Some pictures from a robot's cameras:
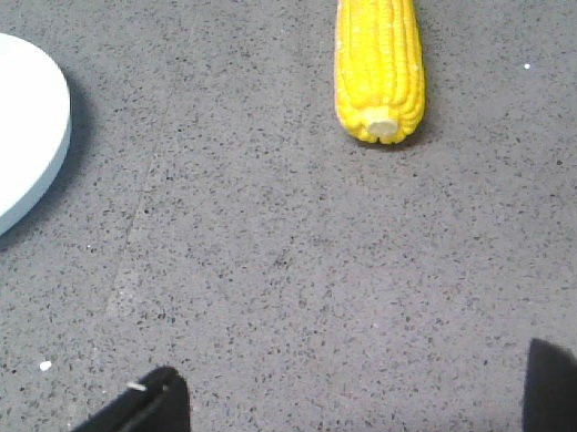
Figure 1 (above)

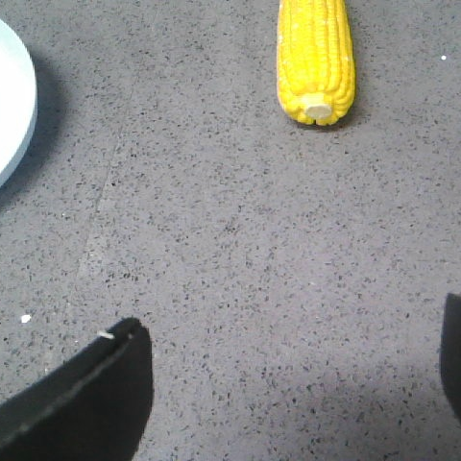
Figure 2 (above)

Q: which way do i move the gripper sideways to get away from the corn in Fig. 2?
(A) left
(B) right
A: A
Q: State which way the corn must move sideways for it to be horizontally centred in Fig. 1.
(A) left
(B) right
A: A
